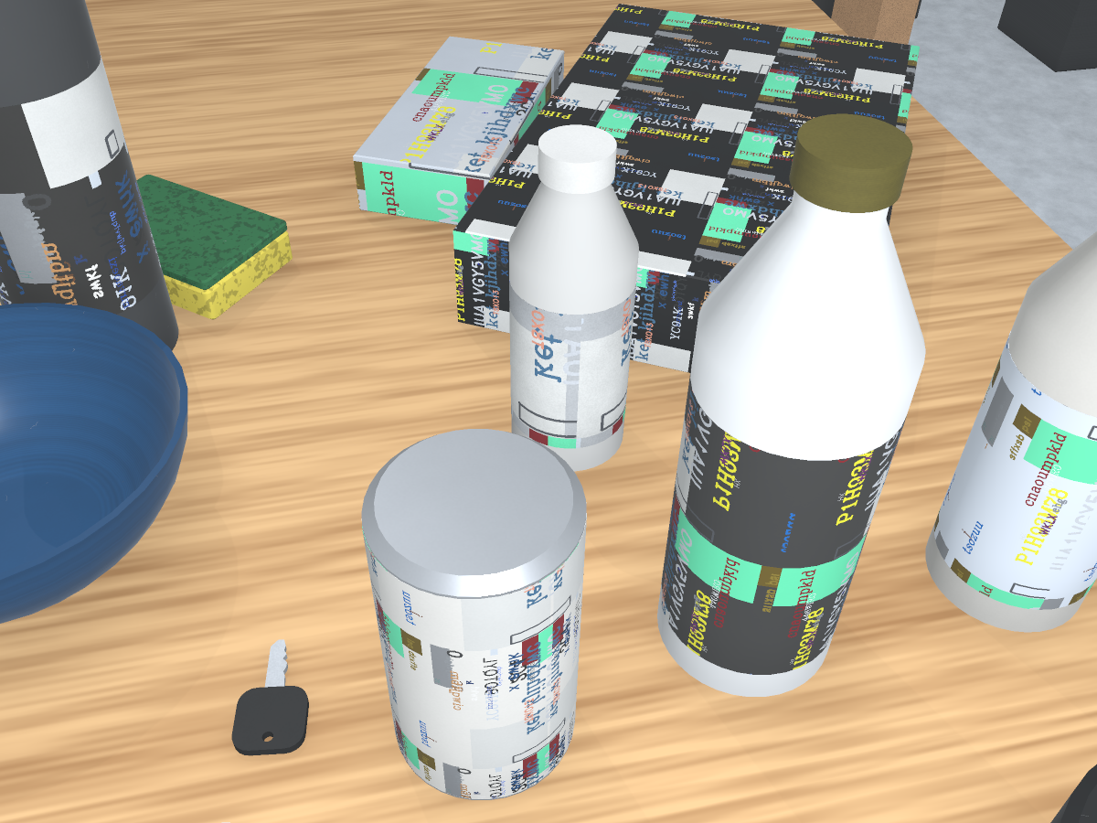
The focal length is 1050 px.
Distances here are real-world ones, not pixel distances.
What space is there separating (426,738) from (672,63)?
47.7 cm

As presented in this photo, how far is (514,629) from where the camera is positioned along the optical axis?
0.30 metres

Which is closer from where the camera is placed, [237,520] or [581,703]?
[581,703]

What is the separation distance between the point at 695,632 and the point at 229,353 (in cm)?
29.1

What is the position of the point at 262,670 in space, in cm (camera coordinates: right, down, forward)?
(-11.0, 10.0, 40.3)

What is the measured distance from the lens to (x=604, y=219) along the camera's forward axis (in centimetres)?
40.8

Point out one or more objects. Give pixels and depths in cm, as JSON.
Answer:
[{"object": "box", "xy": [454, 128], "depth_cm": 64.5}, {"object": "bottle", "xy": [572, 301], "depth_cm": 41.8}]

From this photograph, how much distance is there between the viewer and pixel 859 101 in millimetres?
633

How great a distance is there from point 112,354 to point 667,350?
0.26m

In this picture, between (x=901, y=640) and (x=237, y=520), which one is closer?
(x=901, y=640)

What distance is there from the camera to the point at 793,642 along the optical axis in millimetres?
375

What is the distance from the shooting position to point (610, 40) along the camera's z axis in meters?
0.69

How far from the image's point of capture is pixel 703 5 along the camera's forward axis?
35.06 inches

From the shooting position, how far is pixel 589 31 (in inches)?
33.34

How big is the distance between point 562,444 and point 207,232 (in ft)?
0.81

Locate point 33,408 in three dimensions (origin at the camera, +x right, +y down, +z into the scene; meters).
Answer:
(-0.236, -0.001, 0.480)

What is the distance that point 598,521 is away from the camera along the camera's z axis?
0.46 m

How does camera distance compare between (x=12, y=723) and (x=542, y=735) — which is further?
(x=12, y=723)
